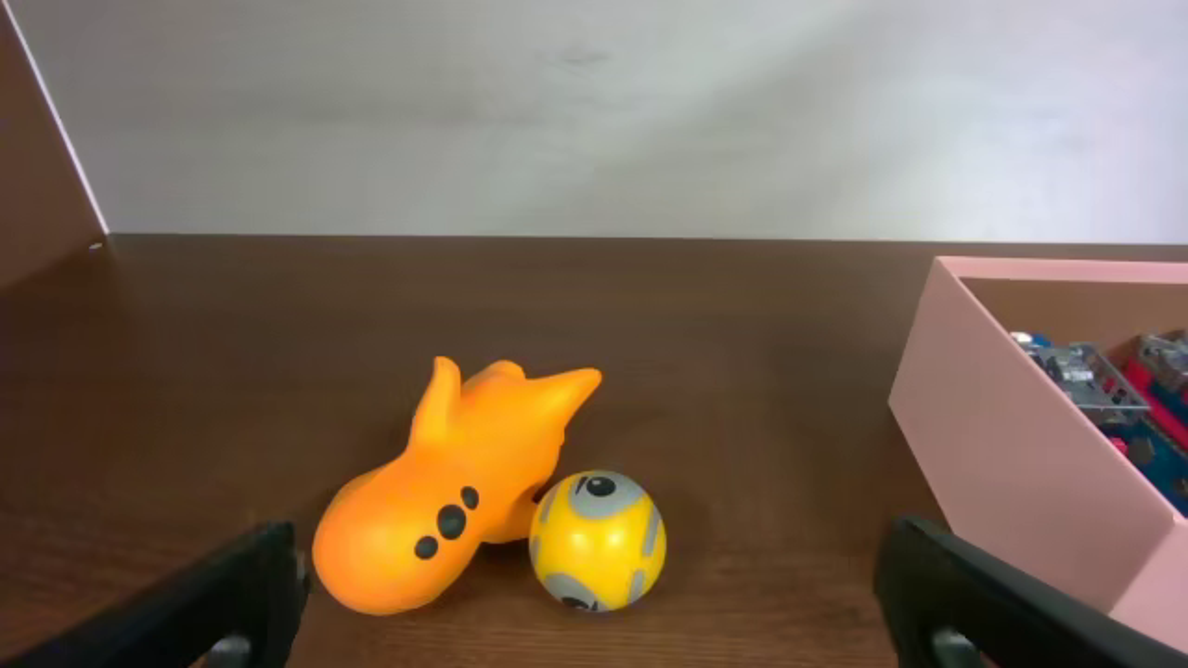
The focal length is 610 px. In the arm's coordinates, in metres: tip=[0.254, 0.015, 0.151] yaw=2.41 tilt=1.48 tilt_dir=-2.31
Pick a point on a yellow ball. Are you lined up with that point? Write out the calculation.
Yellow ball: pixel (594, 539)
Spot straight below the gripper: below the picture
Offset right in the picture ≈ 0.000 m
Offset up in the picture ≈ 0.096 m
Picture right, in the arm's axes = (cos(yaw), sin(yaw)) = (cos(2.41), sin(2.41)) = (-0.744, 0.668)
Picture up, in the arm's axes = (-sin(yaw), cos(yaw)) = (-0.668, -0.744)
Move = offset right × picture right + offset up × picture up = 0.000 × (-0.744, 0.668) + 0.096 × (-0.668, -0.744) = (-0.064, -0.071) m
Target = tip + move = (0.254, 0.015) + (-0.064, -0.071) = (0.190, -0.056) m
Length of the move = √((-0.064)² + (-0.071)²) = 0.096 m
Lined up (within 0.02 m)? 0.096 ≥ 0.02, so no
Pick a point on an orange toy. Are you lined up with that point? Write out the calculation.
Orange toy: pixel (446, 501)
Spot straight below the gripper: below the picture
Offset right in the picture ≈ -0.062 m
Offset up in the picture ≈ 0.114 m
Picture right, in the arm's axes = (cos(yaw), sin(yaw)) = (cos(2.41), sin(2.41)) = (-0.744, 0.668)
Picture up, in the arm's axes = (-sin(yaw), cos(yaw)) = (-0.668, -0.744)
Move = offset right × picture right + offset up × picture up = -0.062 × (-0.744, 0.668) + 0.114 × (-0.668, -0.744) = (-0.030, -0.126) m
Target = tip + move = (0.254, 0.015) + (-0.030, -0.126) = (0.224, -0.111) m
Length of the move = √((-0.030)² + (-0.126)²) = 0.130 m
Lined up (within 0.02 m)? 0.130 ≥ 0.02, so no
